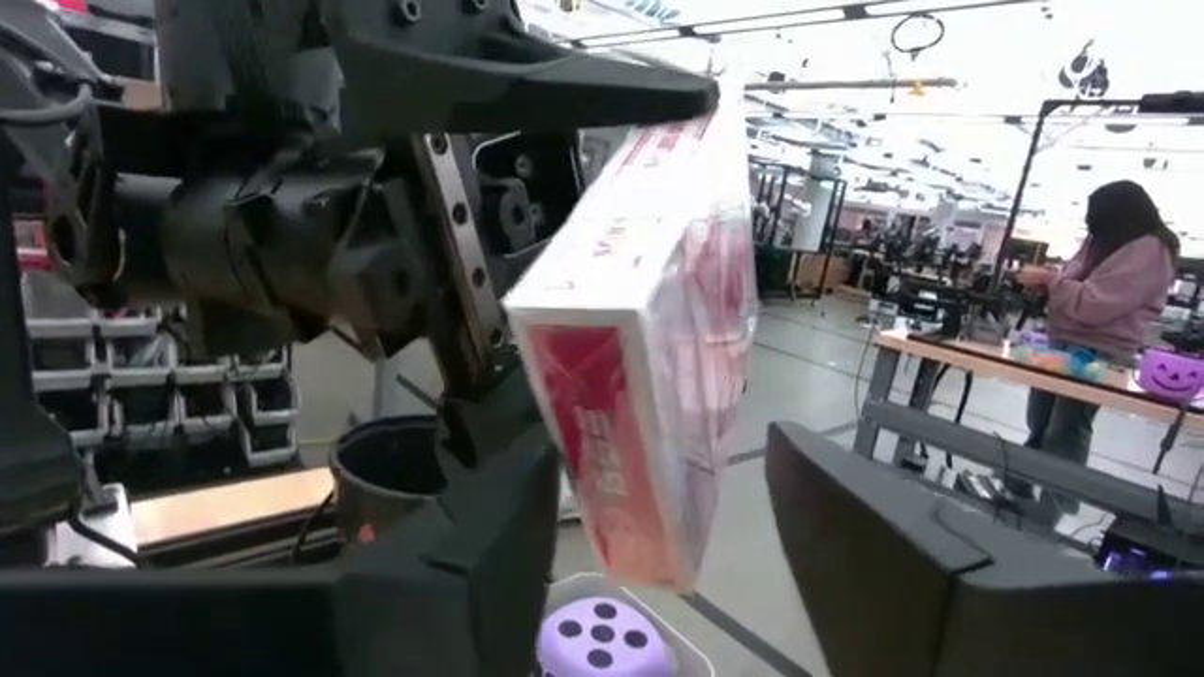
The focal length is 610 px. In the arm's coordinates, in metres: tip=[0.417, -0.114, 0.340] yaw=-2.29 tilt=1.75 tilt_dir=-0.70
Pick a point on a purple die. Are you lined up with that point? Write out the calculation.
Purple die: at (602, 636)
Spot straight below the gripper: (663, 444)
Error right in the image ≈ 0.012 m (as if seen from straight overhead; perspective puts the point's pixel left of the landing spot)
Error up in the image ≈ 0.270 m (as if seen from straight overhead; perspective puts the point's pixel below the landing spot)
Image right, in the arm's axes = (cos(yaw), sin(yaw)) = (cos(-2.29), sin(-2.29)) = (-0.659, -0.752)
Image up, in the arm's axes = (-sin(yaw), cos(yaw)) = (0.752, -0.659)
Move = error right × image right + error up × image up = 0.012 × (-0.659, -0.752) + 0.270 × (0.752, -0.659) = (0.195, -0.187) m
Target = tip + move = (0.417, -0.114) + (0.195, -0.187) = (0.612, -0.301) m
Distance to move = √(0.195² + (-0.187)²) = 0.270 m
Lined up (within 0.02 m)? 0.270 ≥ 0.02, so no
